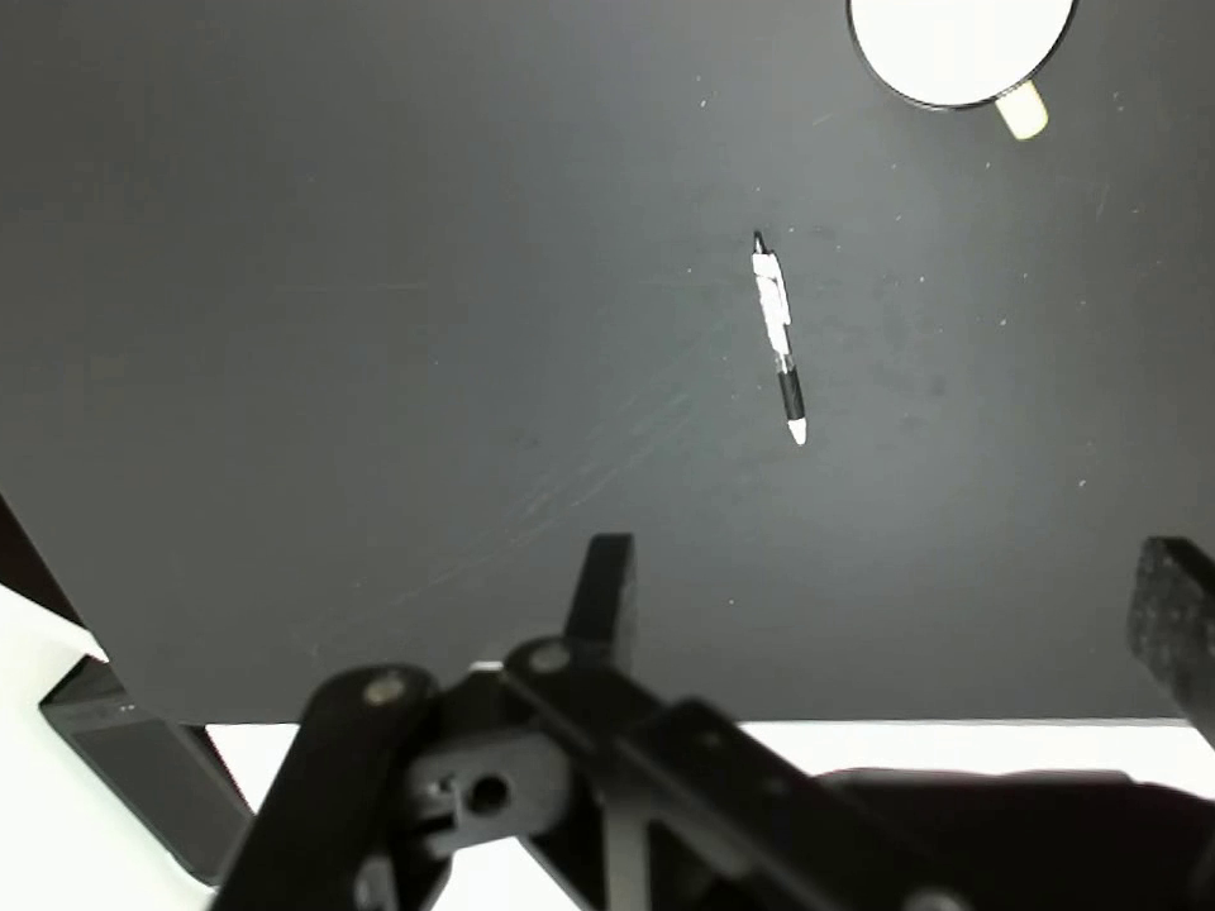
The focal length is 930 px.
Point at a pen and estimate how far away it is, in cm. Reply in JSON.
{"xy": [765, 263], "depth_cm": 54.5}
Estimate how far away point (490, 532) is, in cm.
67.9
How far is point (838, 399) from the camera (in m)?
0.59
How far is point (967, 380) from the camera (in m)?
0.57
